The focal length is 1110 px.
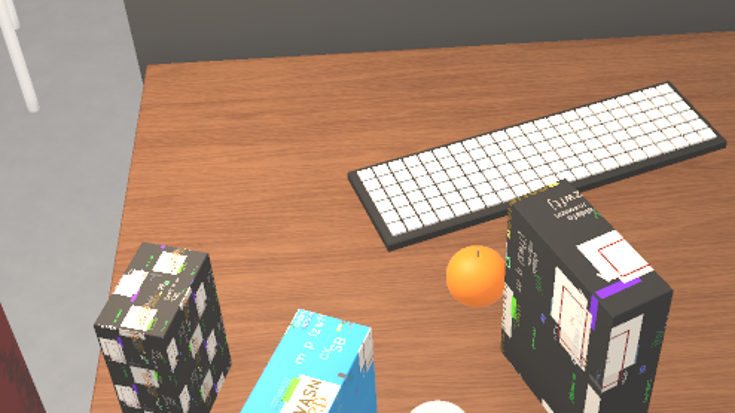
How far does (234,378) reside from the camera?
1.100 m

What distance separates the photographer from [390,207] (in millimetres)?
1241

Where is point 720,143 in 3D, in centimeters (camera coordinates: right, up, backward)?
(42.0, 7.5, -130.0)

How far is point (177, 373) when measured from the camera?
97.6cm

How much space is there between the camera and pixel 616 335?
880 millimetres

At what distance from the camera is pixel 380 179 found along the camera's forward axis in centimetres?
127.5

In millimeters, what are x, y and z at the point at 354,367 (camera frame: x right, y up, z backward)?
(-9, -123, -852)

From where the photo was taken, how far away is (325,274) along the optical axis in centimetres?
119.5

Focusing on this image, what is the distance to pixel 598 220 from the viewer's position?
3.081ft

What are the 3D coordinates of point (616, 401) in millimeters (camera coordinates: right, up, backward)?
(216, -169, -952)

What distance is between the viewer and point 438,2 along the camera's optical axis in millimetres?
1433

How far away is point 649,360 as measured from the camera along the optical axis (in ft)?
3.060

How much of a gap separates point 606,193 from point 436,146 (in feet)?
0.698
